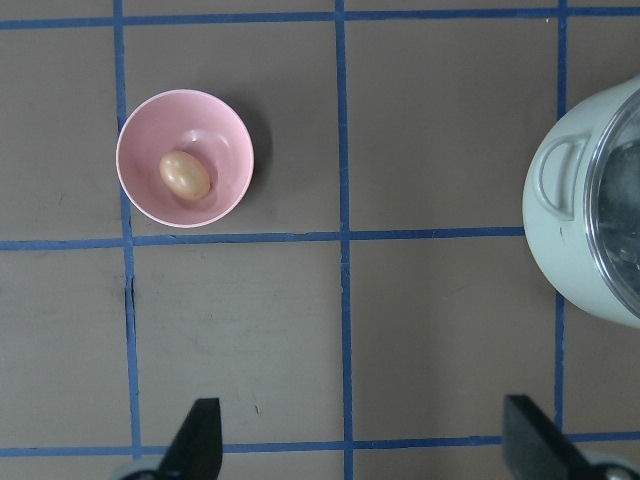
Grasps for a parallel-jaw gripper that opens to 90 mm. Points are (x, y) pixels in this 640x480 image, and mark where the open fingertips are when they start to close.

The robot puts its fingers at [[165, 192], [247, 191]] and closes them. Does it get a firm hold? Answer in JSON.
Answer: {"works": false, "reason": "too_narrow"}

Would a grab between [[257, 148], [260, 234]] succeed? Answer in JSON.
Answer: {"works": false, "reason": "finger_hits_object"}

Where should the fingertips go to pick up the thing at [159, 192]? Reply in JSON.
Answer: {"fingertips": [[172, 228], [202, 152]]}

